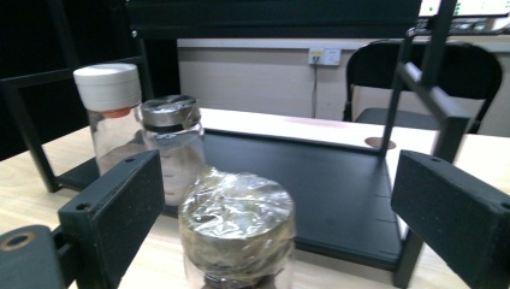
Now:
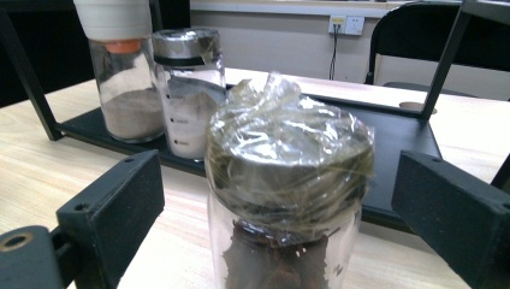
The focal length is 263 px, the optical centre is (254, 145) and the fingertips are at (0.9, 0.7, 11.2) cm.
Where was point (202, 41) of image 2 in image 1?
[183, 111]
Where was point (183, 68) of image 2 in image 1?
[167, 133]
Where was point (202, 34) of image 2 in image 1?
[183, 105]
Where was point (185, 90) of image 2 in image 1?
[171, 147]
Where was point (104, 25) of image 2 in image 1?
[100, 100]
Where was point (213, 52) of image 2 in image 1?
[192, 119]
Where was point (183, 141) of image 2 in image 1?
[169, 192]
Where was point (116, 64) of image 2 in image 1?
[110, 126]
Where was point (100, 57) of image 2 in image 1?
[97, 123]
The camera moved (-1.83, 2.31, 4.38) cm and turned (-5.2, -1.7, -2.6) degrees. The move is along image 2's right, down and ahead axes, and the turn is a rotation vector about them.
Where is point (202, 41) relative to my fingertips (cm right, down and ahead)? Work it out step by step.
Same point in image 1: (183, 111)
Lens distortion: small
Corrected for the turn = (183, 111) rotated by (5.2, 1.7, 2.6) degrees = (192, 84)
Disparity in y = 84 - 41 = 43 px
Pixels from centre = 84 - 145 = -61 px
Depth = (focal length * move down - pixels from centre * move ahead) / disparity = (263 * 2.31 - (-61) * 4.38) / 43 = (607.53 - (-267.18)) / 43 = 874.71 / 43 = 20.3 cm
Right of the camera = (x - centre x) * depth / focal length = (202 - 254) * 20.3 / 263 = -4.0 cm
Down from the camera = (y - centre y) * depth / focal length = (41 - 145) * 20.3 / 263 = -8.0 cm
Offset = (right, down, depth) - fingertips = (-4.0, -8.0, 20.3) - (0.9, 0.7, 11.2) = (-4.9, -8.7, 9.1) cm
Between the fingers? no
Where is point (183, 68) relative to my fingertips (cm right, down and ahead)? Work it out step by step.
Same point in image 1: (167, 133)
Lens distortion: small
Corrected for the turn = (167, 133) rotated by (5.2, 1.7, 2.6) degrees = (176, 105)
Disparity in y = 105 - 68 = 37 px
Pixels from centre = 105 - 145 = -40 px
Depth = (focal length * move down - pixels from centre * move ahead) / disparity = (263 * 2.31 - (-40) * 4.38) / 37 = (607.53 - (-175.2)) / 37 = 782.73 / 37 = 21.2 cm
Right of the camera = (x - centre x) * depth / focal length = (183 - 254) * 21.2 / 263 = -5.7 cm
Down from the camera = (y - centre y) * depth / focal length = (68 - 145) * 21.2 / 263 = -6.2 cm
Offset = (right, down, depth) - fingertips = (-5.7, -6.2, 21.2) - (0.9, 0.7, 11.2) = (-6.6, -6.9, 10.0) cm
Between the fingers? no
